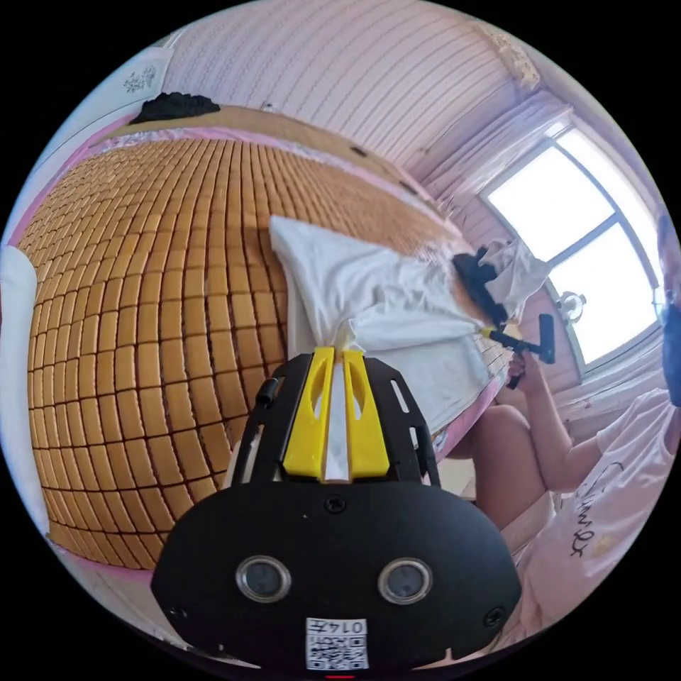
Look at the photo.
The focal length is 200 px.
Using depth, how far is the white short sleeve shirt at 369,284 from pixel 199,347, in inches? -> Just about 9.7 in.
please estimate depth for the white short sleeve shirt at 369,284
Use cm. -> Looks like 30.3 cm.
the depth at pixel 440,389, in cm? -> About 29.8 cm.
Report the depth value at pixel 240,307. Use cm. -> The depth is 18.4 cm.
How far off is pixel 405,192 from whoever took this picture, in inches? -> It's 35.0 in away.
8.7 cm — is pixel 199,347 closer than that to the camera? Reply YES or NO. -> NO
